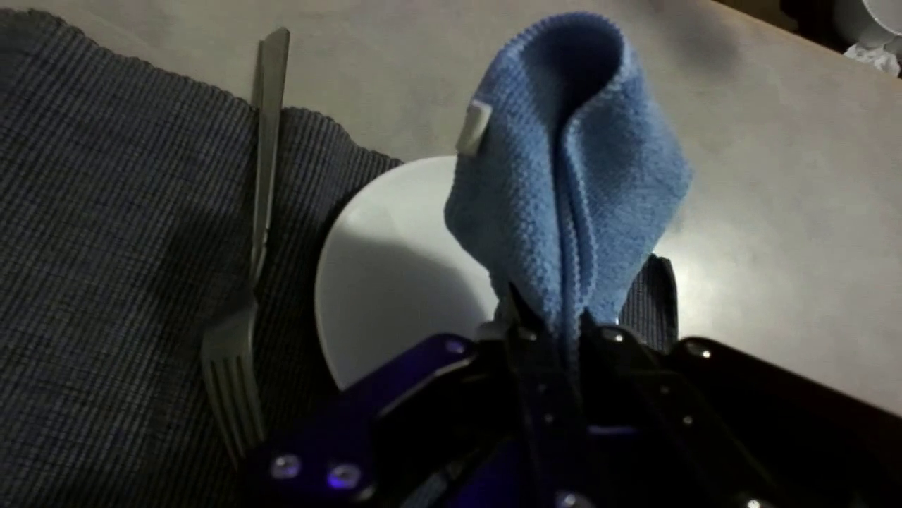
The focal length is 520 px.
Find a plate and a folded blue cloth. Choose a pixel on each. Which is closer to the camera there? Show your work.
Plate: at (381, 282), depth ≈ 21.5 cm
Folded blue cloth: at (528, 191), depth ≈ 13.5 cm
Depths: 13.5 < 21.5
Closer to the camera: folded blue cloth
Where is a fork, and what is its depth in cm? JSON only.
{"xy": [266, 162], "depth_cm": 21.8}
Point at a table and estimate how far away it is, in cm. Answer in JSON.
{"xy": [774, 198], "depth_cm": 32.8}
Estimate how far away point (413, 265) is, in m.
0.224
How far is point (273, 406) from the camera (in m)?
0.190
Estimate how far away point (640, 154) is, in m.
0.145
